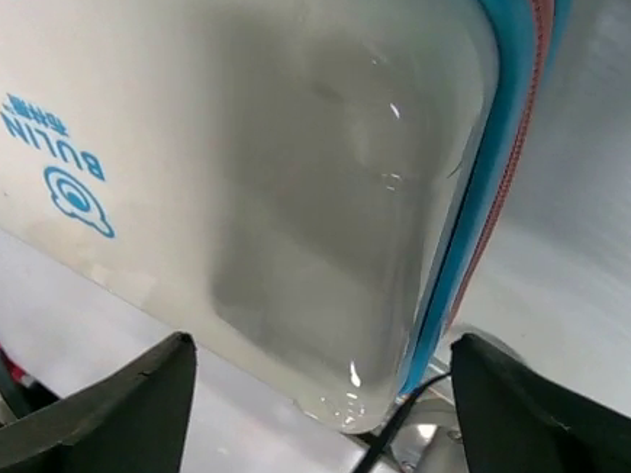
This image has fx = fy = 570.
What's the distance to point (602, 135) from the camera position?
146 millimeters
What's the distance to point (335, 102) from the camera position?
86 millimeters
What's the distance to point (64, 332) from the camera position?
551 millimeters
